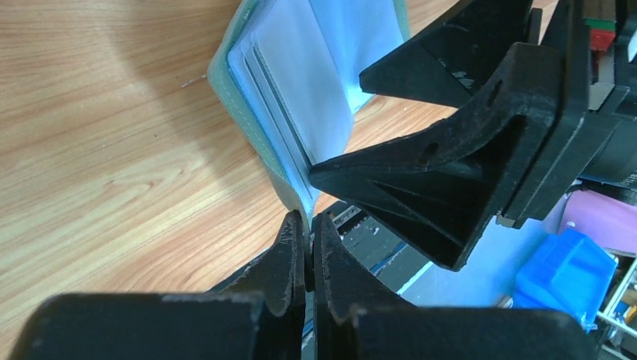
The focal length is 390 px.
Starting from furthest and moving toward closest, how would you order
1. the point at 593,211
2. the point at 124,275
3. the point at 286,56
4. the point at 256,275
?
the point at 593,211 > the point at 124,275 > the point at 286,56 > the point at 256,275

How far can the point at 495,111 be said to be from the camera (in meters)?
0.096

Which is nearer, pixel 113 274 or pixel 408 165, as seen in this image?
pixel 408 165

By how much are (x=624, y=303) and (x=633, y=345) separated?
1.555 feet

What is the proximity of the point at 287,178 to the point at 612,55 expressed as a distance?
120 mm

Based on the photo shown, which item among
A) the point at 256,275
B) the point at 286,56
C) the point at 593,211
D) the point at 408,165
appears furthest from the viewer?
the point at 593,211

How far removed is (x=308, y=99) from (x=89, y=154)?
0.097 meters

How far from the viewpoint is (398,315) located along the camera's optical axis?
0.106 feet

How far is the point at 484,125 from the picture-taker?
0.329 ft

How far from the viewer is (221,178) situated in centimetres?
20.4

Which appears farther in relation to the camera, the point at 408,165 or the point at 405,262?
the point at 405,262

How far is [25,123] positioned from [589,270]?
0.863 m

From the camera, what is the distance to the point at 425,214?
15.7 cm

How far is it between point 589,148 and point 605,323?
4538mm

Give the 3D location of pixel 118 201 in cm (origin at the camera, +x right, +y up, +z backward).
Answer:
(-9.0, -1.0, -17.2)

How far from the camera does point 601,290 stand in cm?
72.3

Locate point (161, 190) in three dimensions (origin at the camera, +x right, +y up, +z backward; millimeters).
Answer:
(-75, -5, -183)

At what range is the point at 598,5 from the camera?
10.0cm

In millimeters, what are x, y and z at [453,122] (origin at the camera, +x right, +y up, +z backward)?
(43, 18, -123)

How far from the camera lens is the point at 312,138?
18.8 centimetres

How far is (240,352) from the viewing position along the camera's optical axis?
30 mm
